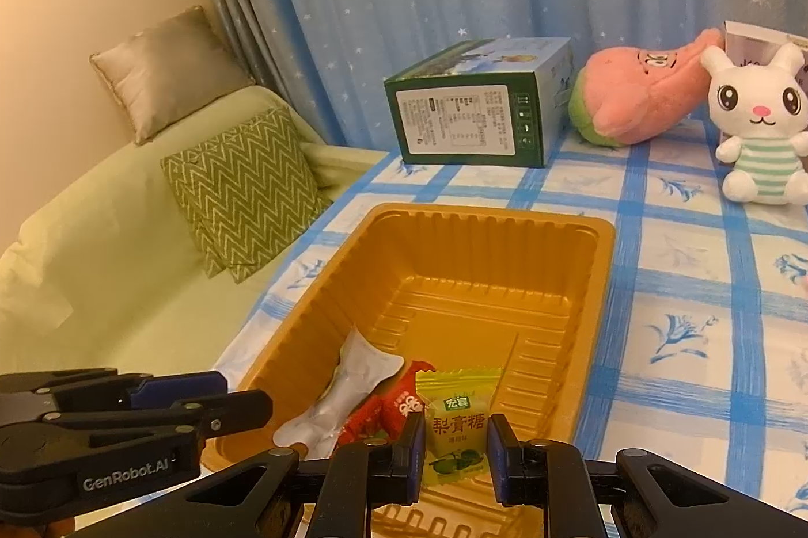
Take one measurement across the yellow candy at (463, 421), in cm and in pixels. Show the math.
Physical size ≈ 3.7 cm
Edges: (458, 370), (469, 478)
Size in pixels = √((469 - 458)² + (478 - 370)²) = 109 px
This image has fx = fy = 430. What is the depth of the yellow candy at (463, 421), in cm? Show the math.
Depth = focal length · physical size / size in pixels = 430 · 3.7 / 109 = 14.6 cm
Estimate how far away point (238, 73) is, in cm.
112.2
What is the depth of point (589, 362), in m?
0.23
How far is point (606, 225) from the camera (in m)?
0.31
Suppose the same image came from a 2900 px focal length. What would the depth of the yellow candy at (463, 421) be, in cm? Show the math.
Depth = focal length · physical size / size in pixels = 2900 · 3.7 / 109 = 98.4 cm
